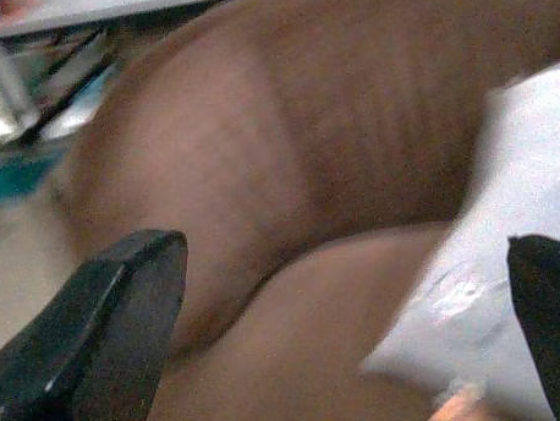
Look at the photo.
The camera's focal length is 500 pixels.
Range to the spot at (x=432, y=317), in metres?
0.451 m

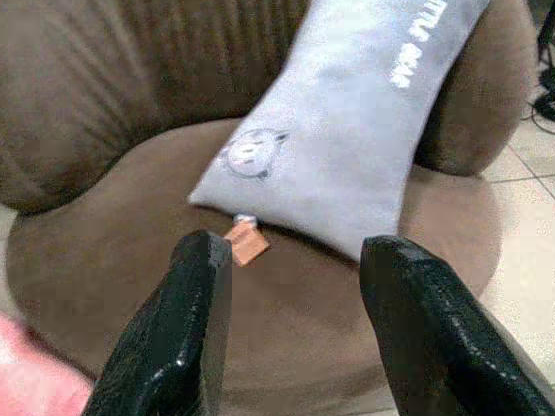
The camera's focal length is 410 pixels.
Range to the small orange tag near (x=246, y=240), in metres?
0.518 m

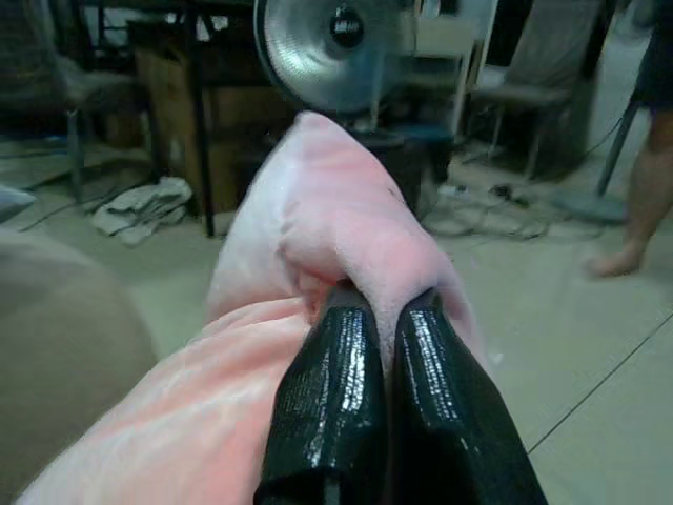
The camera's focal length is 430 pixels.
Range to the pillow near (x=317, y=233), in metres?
0.110 m

